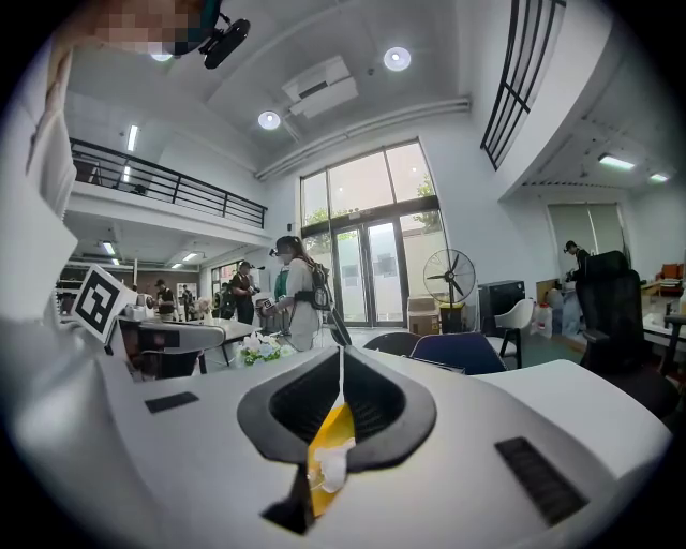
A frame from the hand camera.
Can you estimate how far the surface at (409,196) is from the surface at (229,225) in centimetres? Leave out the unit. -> 367
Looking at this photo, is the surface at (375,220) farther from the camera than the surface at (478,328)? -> yes
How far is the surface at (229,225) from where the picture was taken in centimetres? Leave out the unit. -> 291
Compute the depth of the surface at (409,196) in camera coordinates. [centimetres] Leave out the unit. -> 279
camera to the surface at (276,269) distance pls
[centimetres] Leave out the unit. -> 365
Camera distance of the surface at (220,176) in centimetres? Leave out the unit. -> 279
